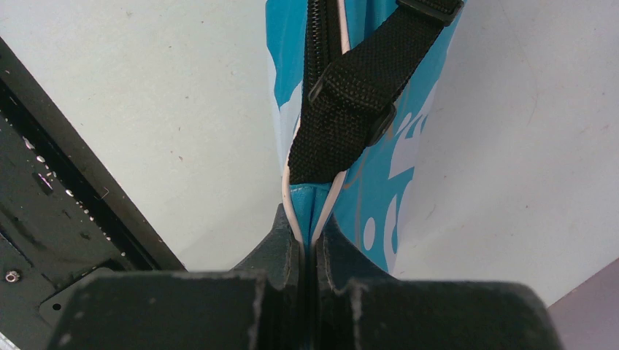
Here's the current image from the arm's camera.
Estimate the distance between the camera and the surface at x=516, y=212. I need it in cm. Digits only.
35.5

Work out how far the surface at x=207, y=116 is from the camera's viewpoint. I need it in cm. Digits only.
27.1

Find the distance between the surface at x=558, y=46 and the camera. I need it in cm. Digits only.
32.7

Compared with the surface at x=404, y=258, is the surface at x=265, y=187 closer to the camera?
yes

What is the depth value of the surface at x=377, y=45, in cm? Digits only.
10.9

